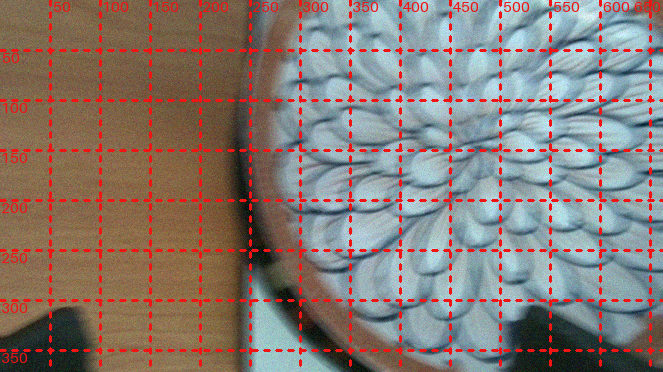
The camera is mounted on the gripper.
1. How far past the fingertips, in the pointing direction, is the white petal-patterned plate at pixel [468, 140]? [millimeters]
115mm
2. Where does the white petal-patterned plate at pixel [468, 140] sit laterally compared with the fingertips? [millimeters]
Right 76mm
